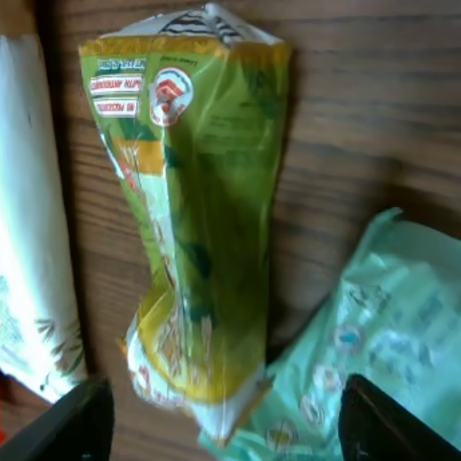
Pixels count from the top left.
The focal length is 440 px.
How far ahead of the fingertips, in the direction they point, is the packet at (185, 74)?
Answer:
4.0 cm
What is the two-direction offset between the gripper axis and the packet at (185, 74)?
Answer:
1.0 cm left and 6.4 cm up
